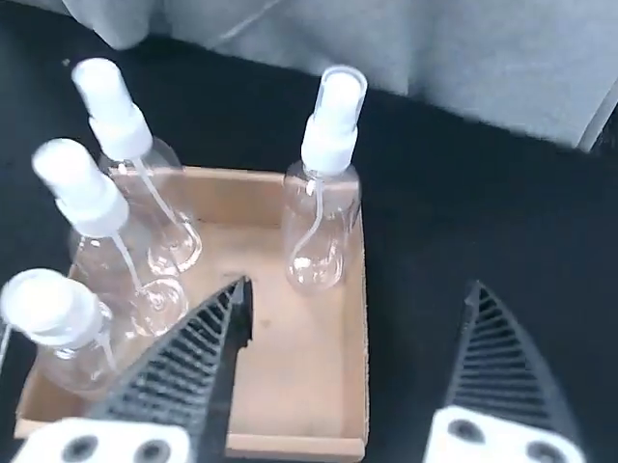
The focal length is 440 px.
the corner bottle at column 323, row 193 distance from point column 457, row 256 = 12.7 cm.
viewer distance to point column 602, row 281 = 28.8 cm.
range to the corner bottle at column 323, row 193 = 22.1 cm.
depth difference (point column 171, row 51 farther than point column 439, row 370) = 15.3 cm.
farthest of point column 285, row 351 and point column 182, row 152 = Point column 182, row 152.
depth reading for point column 457, row 256 = 29.8 cm.
direct distance point column 182, row 152–point column 439, row 370 = 24.2 cm.
camera range to point column 484, row 234 = 30.7 cm.
